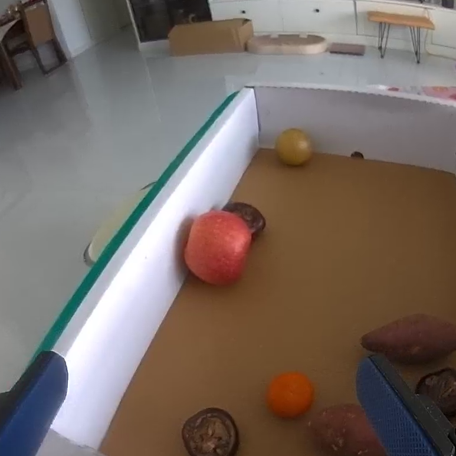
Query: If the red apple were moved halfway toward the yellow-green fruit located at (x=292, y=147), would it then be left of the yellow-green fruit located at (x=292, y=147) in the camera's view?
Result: yes
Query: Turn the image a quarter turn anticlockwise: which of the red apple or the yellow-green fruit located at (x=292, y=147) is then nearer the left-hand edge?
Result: the yellow-green fruit
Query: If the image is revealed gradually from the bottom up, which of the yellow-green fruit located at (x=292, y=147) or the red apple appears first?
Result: the red apple
